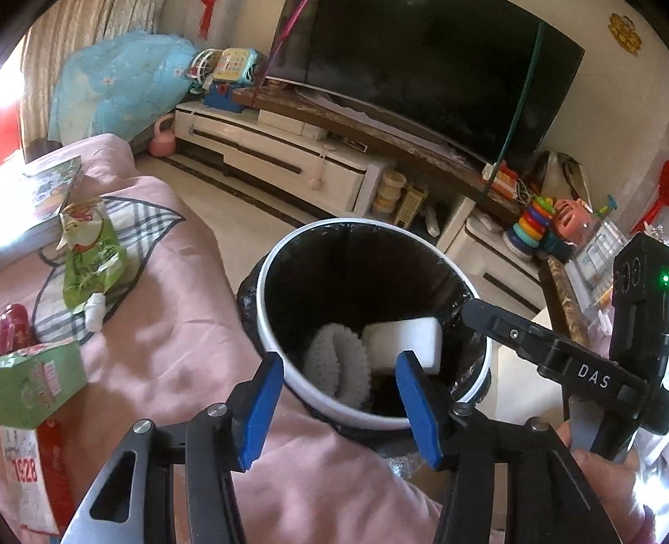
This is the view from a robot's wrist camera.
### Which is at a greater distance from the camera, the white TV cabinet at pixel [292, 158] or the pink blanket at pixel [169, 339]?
the white TV cabinet

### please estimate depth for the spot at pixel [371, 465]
around 5.4 inches

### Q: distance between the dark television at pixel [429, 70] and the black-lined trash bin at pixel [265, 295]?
around 41.4 inches

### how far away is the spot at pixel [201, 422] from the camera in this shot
around 2.6 inches

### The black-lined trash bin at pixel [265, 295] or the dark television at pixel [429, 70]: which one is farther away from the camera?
the dark television

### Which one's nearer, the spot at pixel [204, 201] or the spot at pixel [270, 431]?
the spot at pixel [270, 431]

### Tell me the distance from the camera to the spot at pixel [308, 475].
around 4.8 inches

